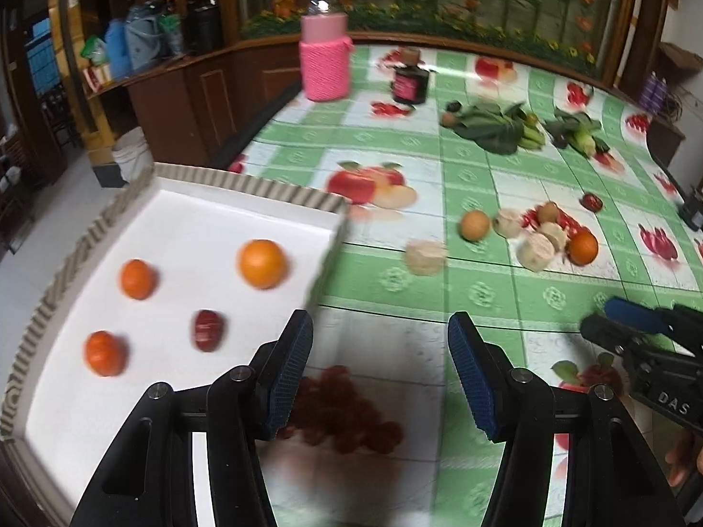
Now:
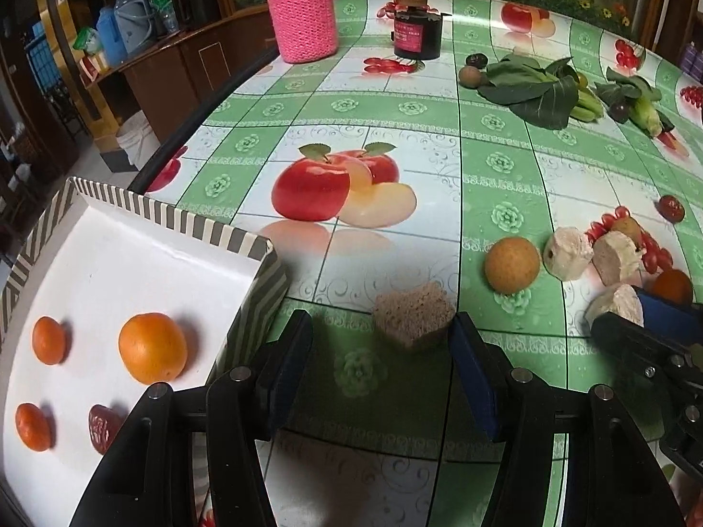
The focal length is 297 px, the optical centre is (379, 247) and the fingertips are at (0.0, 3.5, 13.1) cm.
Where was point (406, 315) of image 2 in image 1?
[419, 249]
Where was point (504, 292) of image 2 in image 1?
[471, 240]
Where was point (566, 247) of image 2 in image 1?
[506, 216]
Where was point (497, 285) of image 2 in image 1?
[467, 236]
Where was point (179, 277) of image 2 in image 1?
[267, 231]
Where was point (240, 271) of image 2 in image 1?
[318, 225]
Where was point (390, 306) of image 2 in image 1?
[409, 245]
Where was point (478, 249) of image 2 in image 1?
[455, 220]
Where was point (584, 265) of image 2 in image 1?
[519, 229]
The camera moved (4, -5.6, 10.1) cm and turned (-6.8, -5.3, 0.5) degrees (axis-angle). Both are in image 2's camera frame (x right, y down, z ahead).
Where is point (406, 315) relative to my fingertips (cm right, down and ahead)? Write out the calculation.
In image 1: (419, 249)
Lens distortion: small
With the camera's turn undone = (419, 249) rotated by (6.8, 5.3, -0.5) degrees = (448, 213)
Disparity in y = 213 - 315 = -102 px
Pixels from centre = 213 - 247 = -34 px
Depth = (focal length * move down - pixels from centre * move ahead) / disparity = (297 * (-5.6) - (-34) * 10.1) / (-102) = (-1663.2 - (-343.4)) / (-102) = -1319.8 / (-102) = 12.9 cm
Right of the camera = (x - centre x) * depth / focal length = (406 - 379) * 12.9 / 297 = 1.2 cm
Down from the camera = (y - centre y) * depth / focal length = (315 - 247) * 12.9 / 297 = 3.0 cm
From the fingertips = (right, down, depth) - fingertips = (1.2, 3.0, 12.9) - (0.0, 3.5, 13.1) = (1.2, -0.5, -0.2) cm
Would the fingertips close on that exact spot? yes
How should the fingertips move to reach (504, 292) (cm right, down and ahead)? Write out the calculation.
In image 1: (471, 240)
Lens distortion: small
With the camera's turn undone = (471, 240) rotated by (6.8, 5.3, -0.5) degrees = (503, 203)
Disparity in y = 203 - 292 = -89 px
Pixels from centre = 203 - 247 = -44 px
Depth = (focal length * move down - pixels from centre * move ahead) / disparity = (297 * (-5.6) - (-44) * 10.1) / (-89) = (-1663.2 - (-444.4)) / (-89) = -1218.8 / (-89) = 13.7 cm
Right of the camera: about 6.2 cm
Down from the camera: about 2.2 cm
From the fingertips = (right, down, depth) - fingertips = (6.2, 2.2, 13.7) - (0.0, 3.5, 13.1) = (6.2, -1.3, 0.6) cm
Would the fingertips close on that exact spot? no
